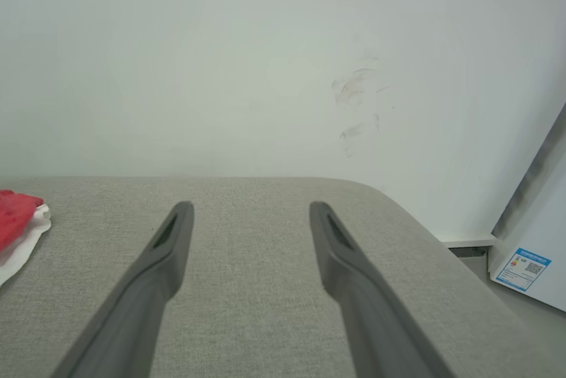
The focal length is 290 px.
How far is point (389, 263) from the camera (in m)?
0.29
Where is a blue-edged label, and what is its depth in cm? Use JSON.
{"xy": [526, 264], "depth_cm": 69.3}
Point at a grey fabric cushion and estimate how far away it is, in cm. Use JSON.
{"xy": [252, 353], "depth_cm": 19.7}
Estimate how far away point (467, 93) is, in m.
0.60
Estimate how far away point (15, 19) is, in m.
0.44
